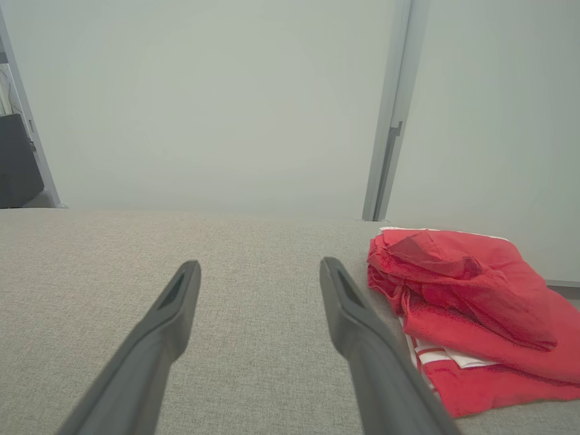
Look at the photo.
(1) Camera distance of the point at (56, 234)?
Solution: 44.1 cm.
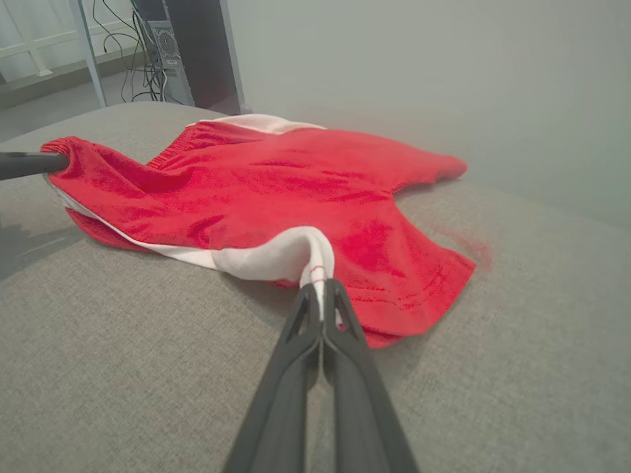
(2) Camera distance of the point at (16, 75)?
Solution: 178.3 cm.
